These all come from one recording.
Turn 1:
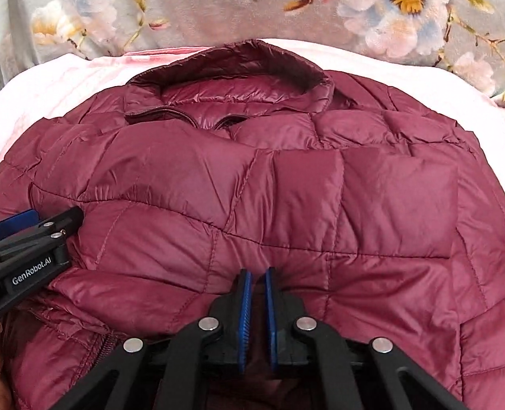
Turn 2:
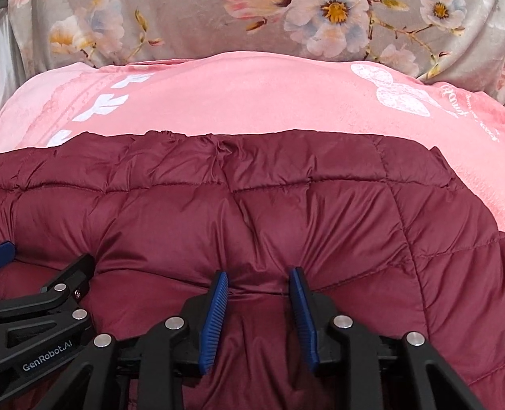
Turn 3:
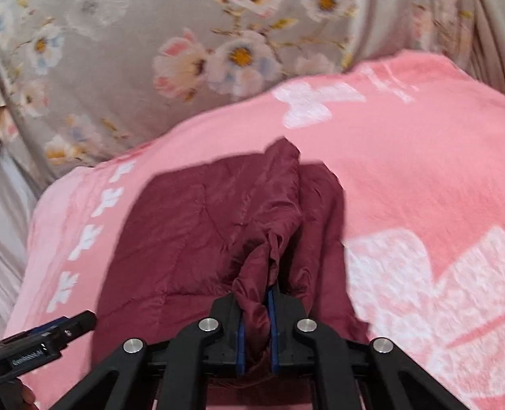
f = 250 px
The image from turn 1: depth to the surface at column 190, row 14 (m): 0.335
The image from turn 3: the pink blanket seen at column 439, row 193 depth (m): 0.241
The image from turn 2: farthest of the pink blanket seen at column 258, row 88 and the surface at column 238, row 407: pink blanket seen at column 258, row 88
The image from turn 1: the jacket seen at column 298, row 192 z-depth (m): 0.122
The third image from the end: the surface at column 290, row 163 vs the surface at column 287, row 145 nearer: surface at column 290, row 163
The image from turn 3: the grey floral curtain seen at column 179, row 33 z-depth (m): 0.522
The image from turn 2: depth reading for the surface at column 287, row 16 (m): 0.451
